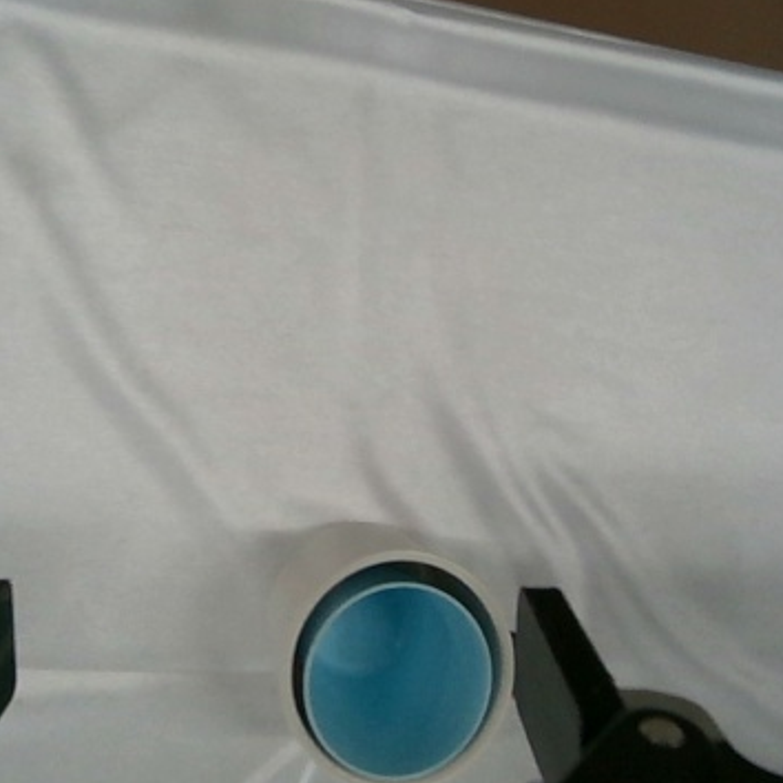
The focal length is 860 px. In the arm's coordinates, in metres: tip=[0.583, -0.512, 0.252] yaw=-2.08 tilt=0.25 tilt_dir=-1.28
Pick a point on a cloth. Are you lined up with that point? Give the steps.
Cloth: at (80, 264)
Going straight down, the gripper lands at: (211, 478)
Offset right in the image: about -0.061 m
Offset up in the image: about 0.103 m
Image right, in the arm's axes = (cos(yaw), sin(yaw)) = (cos(-2.08), sin(-2.08)) = (-0.487, -0.873)
Image up, in the arm's axes = (-sin(yaw), cos(yaw)) = (0.873, -0.487)
Move = offset right * image right + offset up * image up = -0.061 * (-0.487, -0.873) + 0.103 * (0.873, -0.487) = (0.120, 0.003) m
New position = tip + move = (0.583, -0.512) + (0.120, 0.003) = (0.703, -0.509) m
Distance to move = sqrt(0.120^2 + 0.003^2) = 0.120 m
Lined up (within 0.02 m)? 0.120 >= 0.02, so no
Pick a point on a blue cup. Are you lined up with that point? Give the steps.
Blue cup: at (394, 651)
Going straight down, the gripper lands at: (211, 478)
Offset right in the image: about 0.086 m
Offset up in the image: about -0.085 m
Image right, in the arm's axes = (cos(yaw), sin(yaw)) = (cos(-2.08), sin(-2.08)) = (-0.487, -0.873)
Image up, in the arm's axes = (-sin(yaw), cos(yaw)) = (0.873, -0.487)
Move = offset right * image right + offset up * image up = 0.086 * (-0.487, -0.873) + (-0.085) * (0.873, -0.487) = (-0.116, -0.034) m
New position = tip + move = (0.583, -0.512) + (-0.116, -0.034) = (0.467, -0.546) m
Distance to move = sqrt((-0.116)^2 + (-0.034)^2) = 0.121 m
Lined up (within 0.02 m)? 0.121 >= 0.02, so no
